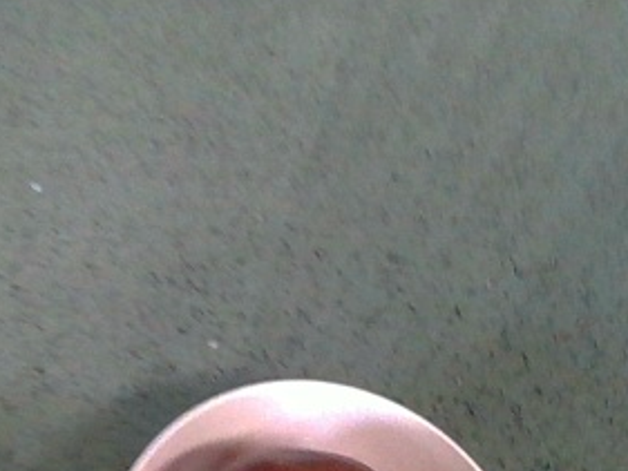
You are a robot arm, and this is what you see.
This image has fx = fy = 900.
From where the camera sits, does point (307, 23) lie nearer than point (164, 141)?
Answer: no
I'm trying to tell which is farther from the camera, point (168, 465) or point (316, 92).
Answer: point (316, 92)
which of point (626, 449) and point (383, 88) does the camera see from farther away
Answer: point (383, 88)
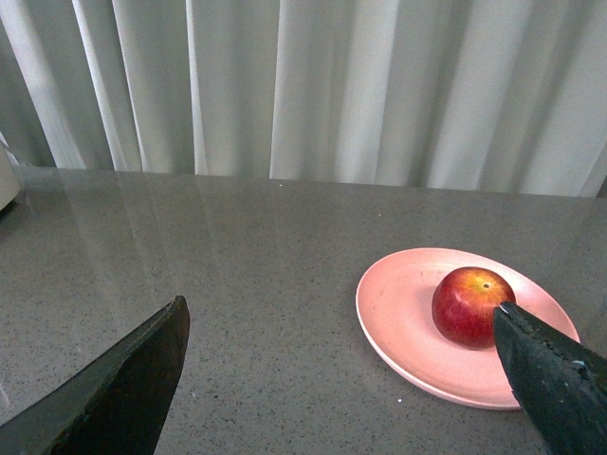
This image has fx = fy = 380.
From where the camera sits, does the plate at (398, 314) lie nearer than point (64, 16)?
Answer: yes
I'm trying to tell which is farther from the camera, point (268, 430) or point (82, 303).
Answer: point (82, 303)
which of point (384, 158) and the apple at (469, 305) does the camera see from farther away
Answer: point (384, 158)
